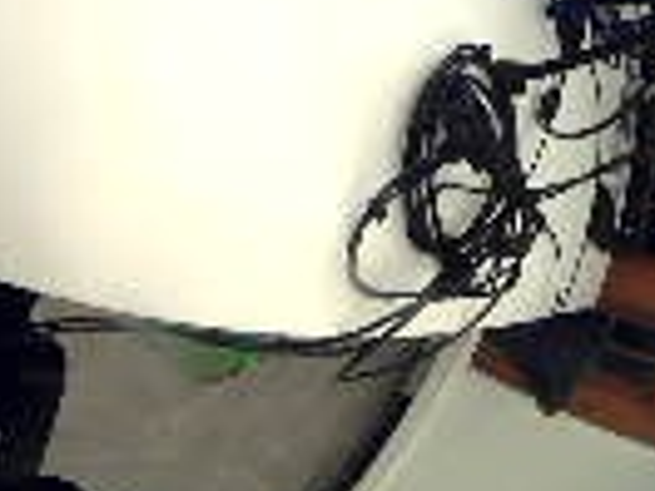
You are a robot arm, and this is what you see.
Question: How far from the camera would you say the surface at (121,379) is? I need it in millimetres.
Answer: The distance between the lens and the surface at (121,379) is 1055 mm.

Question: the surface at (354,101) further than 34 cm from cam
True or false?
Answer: False.

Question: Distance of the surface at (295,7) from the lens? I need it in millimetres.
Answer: Looking through the camera, the surface at (295,7) is about 170 mm away.

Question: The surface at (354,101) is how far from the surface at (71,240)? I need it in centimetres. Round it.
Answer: The real-world distance between the surface at (71,240) and the surface at (354,101) is approximately 17 cm.

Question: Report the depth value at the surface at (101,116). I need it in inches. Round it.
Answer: The camera is separated from the surface at (101,116) by 5 in.

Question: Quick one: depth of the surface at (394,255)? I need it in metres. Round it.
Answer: Relative to the camera, the surface at (394,255) sits at a depth of 0.29 m.

